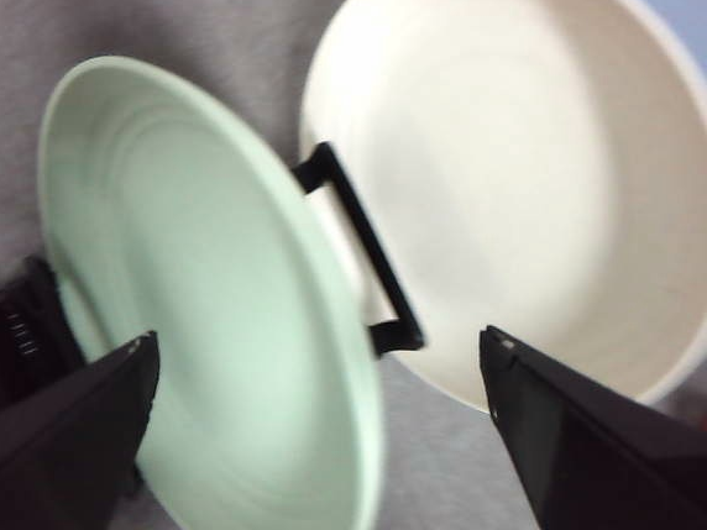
The distance separating the green plate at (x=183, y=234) from the fingertips is 11.1 centimetres.
